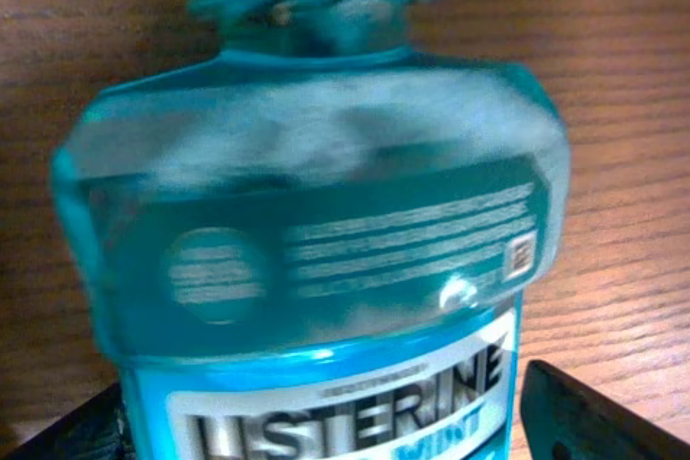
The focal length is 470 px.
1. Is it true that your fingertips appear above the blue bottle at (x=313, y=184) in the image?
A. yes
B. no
B
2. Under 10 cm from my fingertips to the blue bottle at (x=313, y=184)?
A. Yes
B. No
A
